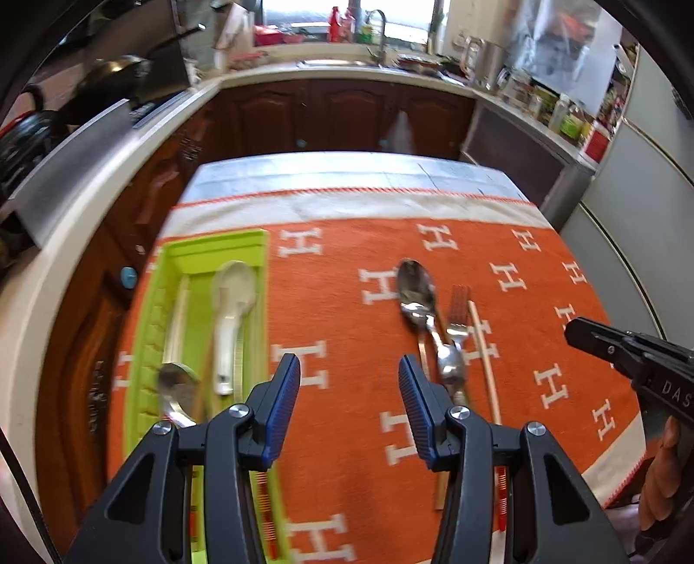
(1) Range to the point at 557,175? Answer in millimetres. Tell me briefly.
Solution: 584 mm, roughly.
(2) I'm wondering how far the point at 557,175 is from the point at 119,240. Answer in millimetres. Answer in a sentence.
Solution: They're about 1118 mm apart.
(3) In terms of distance to the camera, which is greater: the point at 119,240 or the point at 430,434? Answer in a sentence.
Solution: I think the point at 119,240.
(4) distance camera the point at 365,207
Answer in millimetres. Answer in a sentence.
Solution: I'd say 354 mm.
(5) How far from the camera would you say the point at 444,78 is? Answer in millimetres. Answer in a sentence.
Solution: The camera is 919 mm from the point at 444,78.
(6) Of the point at 151,342 and the point at 457,238, which lies nearer to the camera? Answer in a sentence.
Solution: The point at 151,342 is nearer.
(7) Please estimate how far the point at 457,238 lies from the point at 430,434. Answer in millimetres. Tell me briefly.
Solution: Roughly 314 mm.
(8) What is the direct line distance between the point at 444,78 and the point at 151,342? Answer in millimetres. Answer in a sentence.
Solution: I'd say 1475 mm.
